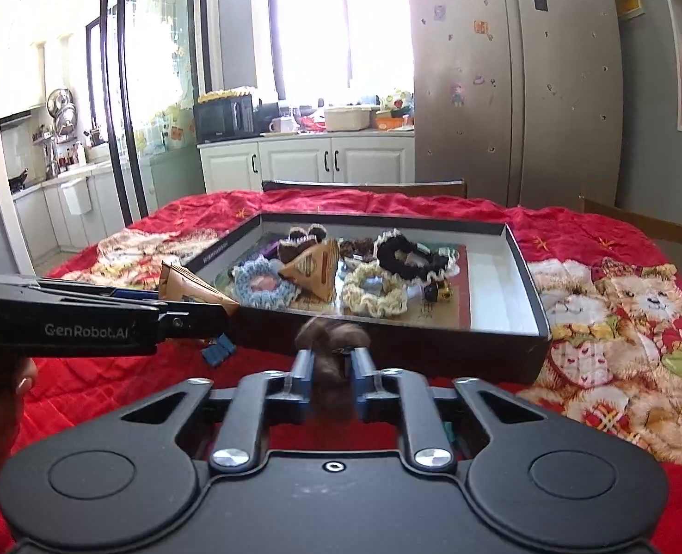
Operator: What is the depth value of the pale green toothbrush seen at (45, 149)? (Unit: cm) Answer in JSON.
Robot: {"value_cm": null}
Operator: At which pixel can you see a black box, and how far away, in cm? Answer in JSON.
Robot: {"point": [428, 347], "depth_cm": 21.5}
